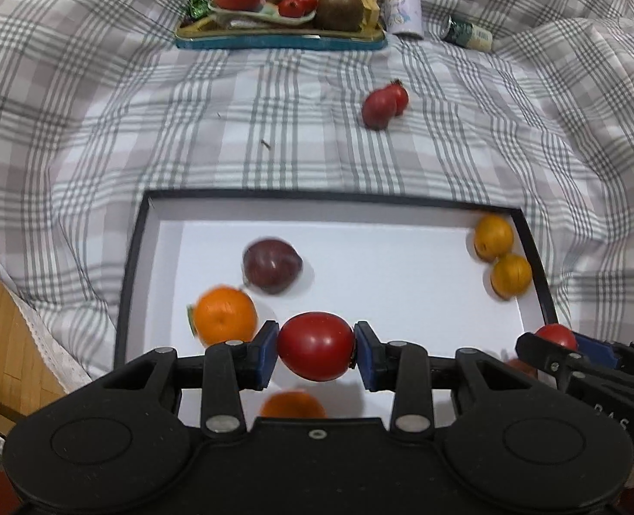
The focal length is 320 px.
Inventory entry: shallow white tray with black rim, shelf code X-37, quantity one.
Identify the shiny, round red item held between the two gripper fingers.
It looks like a red tomato.
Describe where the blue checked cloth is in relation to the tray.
The checked cloth is grey and white rather than blue, and it lies underneath and around the tray.
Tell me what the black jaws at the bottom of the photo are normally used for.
Gripping and picking up objects.
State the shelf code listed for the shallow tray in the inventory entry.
The shelf code listed for the tray is X-37.
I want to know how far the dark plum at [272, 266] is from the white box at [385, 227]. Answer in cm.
11.3
